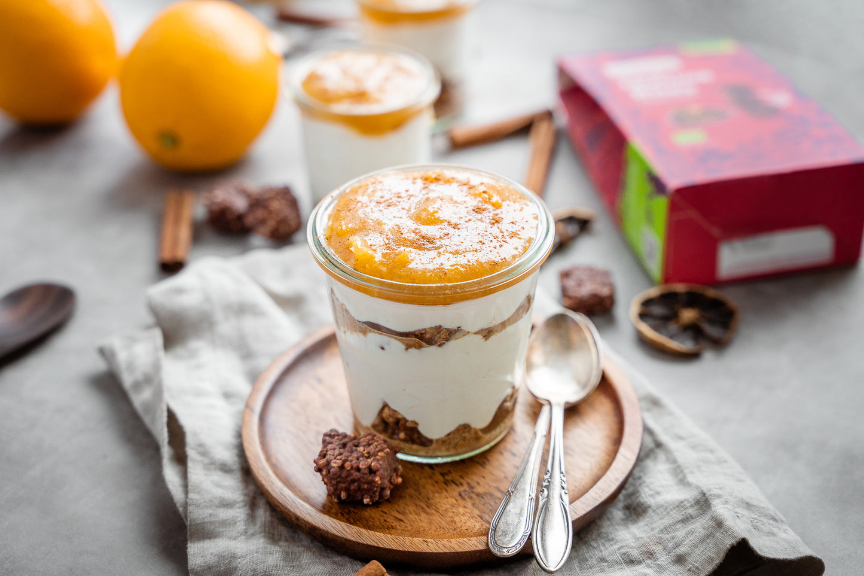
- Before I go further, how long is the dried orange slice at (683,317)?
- 5.1cm
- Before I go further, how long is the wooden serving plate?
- 14.7cm
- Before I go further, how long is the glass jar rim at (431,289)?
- 8.6cm
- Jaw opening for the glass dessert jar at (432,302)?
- 7.4cm
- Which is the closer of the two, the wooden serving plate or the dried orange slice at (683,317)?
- The wooden serving plate
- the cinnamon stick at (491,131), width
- 1.1cm
